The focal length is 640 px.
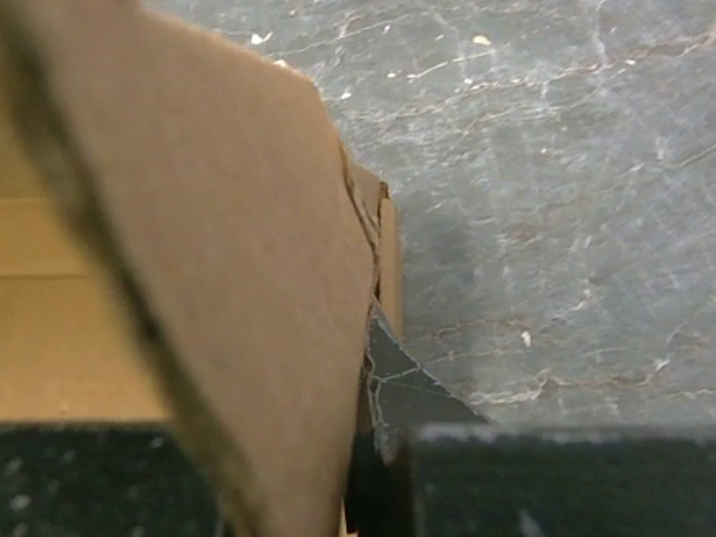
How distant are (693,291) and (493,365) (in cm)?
8.9

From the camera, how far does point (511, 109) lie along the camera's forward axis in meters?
0.314

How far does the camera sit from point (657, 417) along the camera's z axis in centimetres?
25.4

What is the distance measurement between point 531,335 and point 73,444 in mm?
255

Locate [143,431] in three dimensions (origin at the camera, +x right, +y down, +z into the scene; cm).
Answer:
(-1.2, 0.9, 3.5)

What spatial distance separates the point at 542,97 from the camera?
1.029 ft

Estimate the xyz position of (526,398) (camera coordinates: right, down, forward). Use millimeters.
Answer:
(68, 53, 264)

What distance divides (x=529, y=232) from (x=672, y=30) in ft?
0.440

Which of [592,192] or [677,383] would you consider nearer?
[677,383]

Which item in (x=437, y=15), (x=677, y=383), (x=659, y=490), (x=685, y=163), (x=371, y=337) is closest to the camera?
(x=659, y=490)

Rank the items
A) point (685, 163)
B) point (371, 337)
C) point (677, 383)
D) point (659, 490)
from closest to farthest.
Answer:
point (659, 490)
point (371, 337)
point (677, 383)
point (685, 163)

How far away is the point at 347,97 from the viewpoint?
333 mm

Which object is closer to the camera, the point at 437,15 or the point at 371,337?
the point at 371,337

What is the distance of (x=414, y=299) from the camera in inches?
11.32

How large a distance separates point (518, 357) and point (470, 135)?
11.1 centimetres

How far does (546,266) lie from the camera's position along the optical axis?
28.3 centimetres

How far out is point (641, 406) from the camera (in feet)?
0.839

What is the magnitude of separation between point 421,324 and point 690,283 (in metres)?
0.114

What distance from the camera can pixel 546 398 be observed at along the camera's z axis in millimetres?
263

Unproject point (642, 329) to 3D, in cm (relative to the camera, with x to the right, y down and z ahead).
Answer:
(11.8, 2.5, 26.6)

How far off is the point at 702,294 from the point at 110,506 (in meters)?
0.282

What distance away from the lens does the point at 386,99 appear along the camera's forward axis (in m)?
0.329

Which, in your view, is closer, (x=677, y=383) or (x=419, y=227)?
(x=677, y=383)
